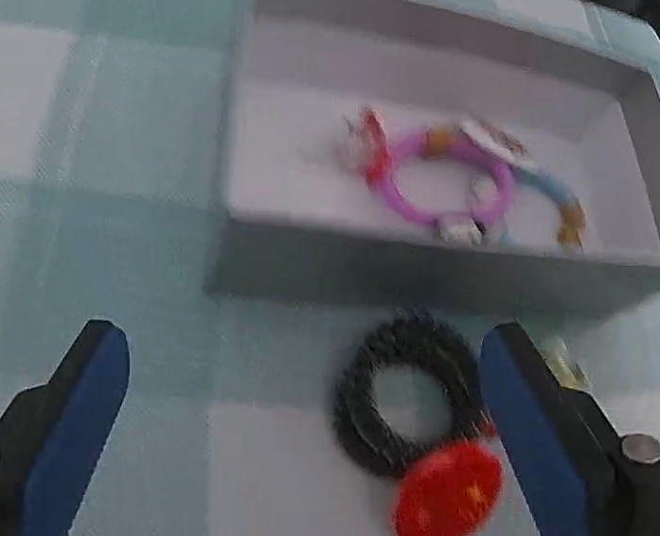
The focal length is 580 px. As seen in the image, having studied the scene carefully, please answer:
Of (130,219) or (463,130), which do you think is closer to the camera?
(130,219)

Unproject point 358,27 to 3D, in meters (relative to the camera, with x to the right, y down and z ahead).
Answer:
(0.011, -0.089, 0.204)

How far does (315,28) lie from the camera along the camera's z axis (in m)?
0.203

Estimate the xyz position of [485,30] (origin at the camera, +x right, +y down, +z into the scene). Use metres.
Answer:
(0.061, -0.090, 0.206)

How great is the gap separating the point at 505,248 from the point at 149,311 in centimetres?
11.4

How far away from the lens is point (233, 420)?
0.182 meters

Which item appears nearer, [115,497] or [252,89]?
[115,497]

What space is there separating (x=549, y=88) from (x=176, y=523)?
224 millimetres

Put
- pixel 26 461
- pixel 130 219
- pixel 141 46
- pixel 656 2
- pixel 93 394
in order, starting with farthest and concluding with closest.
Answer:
pixel 656 2 → pixel 141 46 → pixel 130 219 → pixel 93 394 → pixel 26 461

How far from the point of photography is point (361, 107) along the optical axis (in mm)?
239

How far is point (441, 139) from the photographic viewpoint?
0.752 ft

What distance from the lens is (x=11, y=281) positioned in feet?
0.572

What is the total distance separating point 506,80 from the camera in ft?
0.759

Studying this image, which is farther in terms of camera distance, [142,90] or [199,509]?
[142,90]

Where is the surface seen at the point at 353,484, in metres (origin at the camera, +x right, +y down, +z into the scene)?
(0.008, 0.073, 0.186)

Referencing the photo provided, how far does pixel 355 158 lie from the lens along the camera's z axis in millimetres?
226

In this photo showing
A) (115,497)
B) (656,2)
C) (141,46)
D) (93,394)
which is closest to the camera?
(93,394)

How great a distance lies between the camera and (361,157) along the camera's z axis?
222mm

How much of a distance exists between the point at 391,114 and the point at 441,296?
88mm

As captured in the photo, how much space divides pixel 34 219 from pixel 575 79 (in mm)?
226

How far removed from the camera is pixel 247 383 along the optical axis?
7.42 inches

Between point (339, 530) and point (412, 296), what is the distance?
0.272 ft

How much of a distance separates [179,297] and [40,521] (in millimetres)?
128
